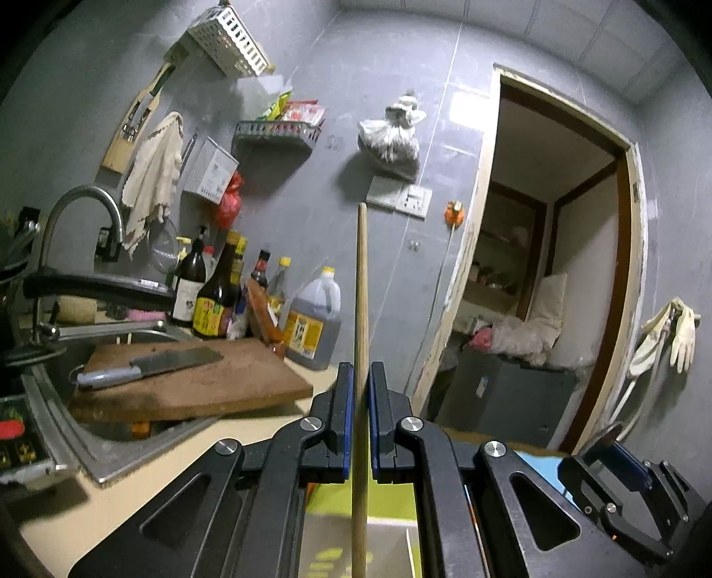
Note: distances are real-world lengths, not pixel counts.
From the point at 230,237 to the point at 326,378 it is 0.408 m.
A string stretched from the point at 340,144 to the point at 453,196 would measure 0.377 m.
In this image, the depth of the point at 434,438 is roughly 0.071 m.
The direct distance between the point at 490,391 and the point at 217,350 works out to 1.047 m.
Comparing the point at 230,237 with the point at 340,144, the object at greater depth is the point at 340,144.
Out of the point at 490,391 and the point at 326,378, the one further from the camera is the point at 490,391.
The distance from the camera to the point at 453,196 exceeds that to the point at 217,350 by 0.218 m.
